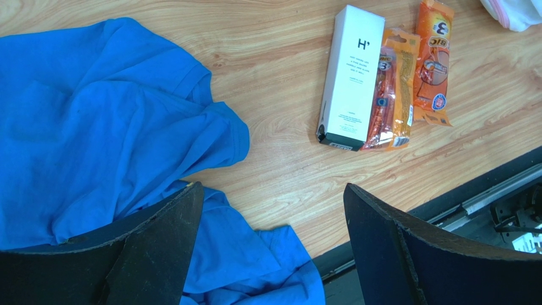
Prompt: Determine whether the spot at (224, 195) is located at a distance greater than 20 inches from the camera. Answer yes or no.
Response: No

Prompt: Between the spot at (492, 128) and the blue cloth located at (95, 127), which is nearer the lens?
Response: The blue cloth located at (95, 127) is nearer.

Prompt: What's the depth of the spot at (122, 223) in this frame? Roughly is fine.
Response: 9 centimeters.

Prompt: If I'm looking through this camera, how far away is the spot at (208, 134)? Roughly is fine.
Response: I'd say 29 centimeters.

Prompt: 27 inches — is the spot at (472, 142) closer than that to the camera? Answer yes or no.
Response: Yes

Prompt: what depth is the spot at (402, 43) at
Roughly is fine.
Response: Depth: 38 centimeters.

